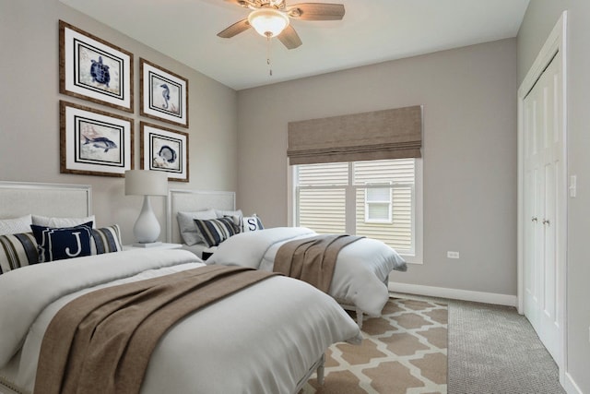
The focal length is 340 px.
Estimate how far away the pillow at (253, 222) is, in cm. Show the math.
Endpoints: (240, 225), (261, 221)
True span ≈ 26.3 cm
Span in the image = √((261 - 240)² + (225 - 221)²) = 21 px
Depth = focal length × true span / span in the image = 340 × 26.3 / 21 = 425.8 cm
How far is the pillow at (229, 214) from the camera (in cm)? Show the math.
Endpoints: (214, 210), (241, 221)
True span ≈ 37.7 cm
Span in the image = √((241 - 214)² + (221 - 210)²) = 29 px
Depth = focal length × true span / span in the image = 340 × 37.7 / 29 = 442.0 cm
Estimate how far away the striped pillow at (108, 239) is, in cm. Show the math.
Endpoints: (91, 245), (121, 240)
True span ≈ 22.5 cm
Span in the image = √((121 - 91)² + (245 - 240)²) = 30 px
Depth = focal length × true span / span in the image = 340 × 22.5 / 30 = 255.0 cm
